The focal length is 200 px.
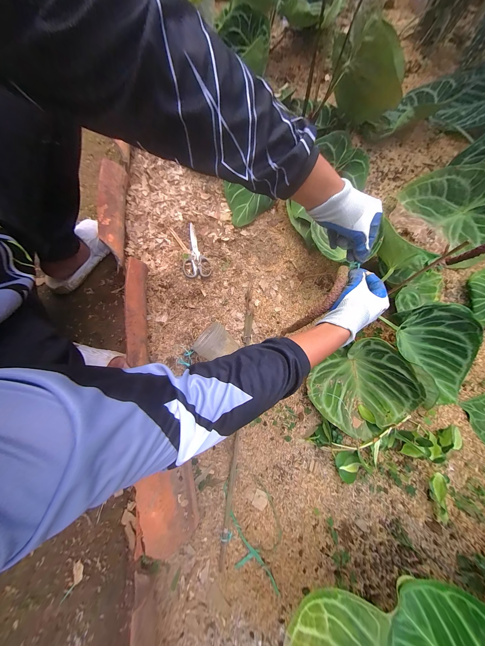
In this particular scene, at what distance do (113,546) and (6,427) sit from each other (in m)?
0.551

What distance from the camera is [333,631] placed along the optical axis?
0.808 ft

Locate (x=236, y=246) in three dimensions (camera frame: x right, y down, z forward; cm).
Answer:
(-1.7, -22.7, 60.8)

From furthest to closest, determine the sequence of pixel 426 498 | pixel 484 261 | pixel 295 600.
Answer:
pixel 484 261 > pixel 426 498 > pixel 295 600

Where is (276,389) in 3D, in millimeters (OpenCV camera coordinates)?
(43, 84, 257)

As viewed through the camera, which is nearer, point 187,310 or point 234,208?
point 187,310

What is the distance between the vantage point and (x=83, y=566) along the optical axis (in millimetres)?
445

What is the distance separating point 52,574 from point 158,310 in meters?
0.613

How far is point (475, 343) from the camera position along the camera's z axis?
0.423 meters

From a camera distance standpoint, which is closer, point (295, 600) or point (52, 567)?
point (295, 600)

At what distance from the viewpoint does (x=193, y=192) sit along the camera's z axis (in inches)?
25.19

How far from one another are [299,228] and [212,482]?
0.654m

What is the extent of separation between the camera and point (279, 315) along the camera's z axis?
1.800 feet

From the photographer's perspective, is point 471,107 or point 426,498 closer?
point 426,498

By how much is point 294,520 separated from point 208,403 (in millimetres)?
404

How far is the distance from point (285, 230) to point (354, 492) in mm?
680

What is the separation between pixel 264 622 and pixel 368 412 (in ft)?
1.484

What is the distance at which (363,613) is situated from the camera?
0.798ft

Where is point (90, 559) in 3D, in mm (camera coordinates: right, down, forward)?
(-332, 519, 446)

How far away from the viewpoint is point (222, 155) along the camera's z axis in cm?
24.1

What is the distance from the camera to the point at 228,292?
0.560 meters

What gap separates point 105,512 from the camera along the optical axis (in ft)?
1.502

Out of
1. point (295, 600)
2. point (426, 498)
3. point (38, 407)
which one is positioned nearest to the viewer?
point (38, 407)
